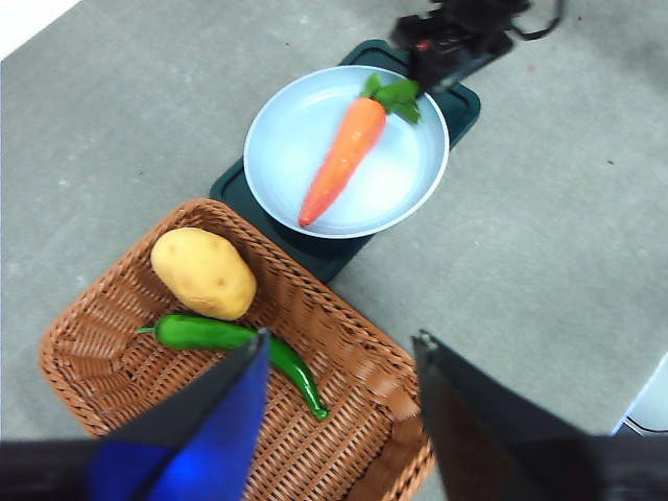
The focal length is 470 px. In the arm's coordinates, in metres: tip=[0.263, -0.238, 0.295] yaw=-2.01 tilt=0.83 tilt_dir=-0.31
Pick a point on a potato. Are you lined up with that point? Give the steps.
Potato: at (204, 273)
Spot straight below the gripper: (391, 437)
Offset right in the image ≈ -0.139 m
Offset up in the image ≈ 0.118 m
Image right, in the arm's axes = (cos(yaw), sin(yaw)) = (cos(-2.01), sin(-2.01)) = (-0.425, -0.905)
Image up, in the arm's axes = (-sin(yaw), cos(yaw)) = (0.905, -0.425)
Move = offset right × image right + offset up × image up = -0.139 × (-0.425, -0.905) + 0.118 × (0.905, -0.425) = (0.166, 0.076) m
Goal = tip + move = (0.263, -0.238) + (0.166, 0.076) = (0.429, -0.162) m
Distance to move = √(0.166² + 0.076²) = 0.183 m
Lined up (within 0.02 m)? 0.183 ≥ 0.02, so no
